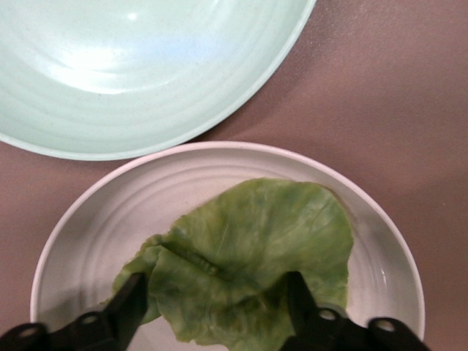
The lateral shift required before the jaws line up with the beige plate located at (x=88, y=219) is 0.06 m to the left.
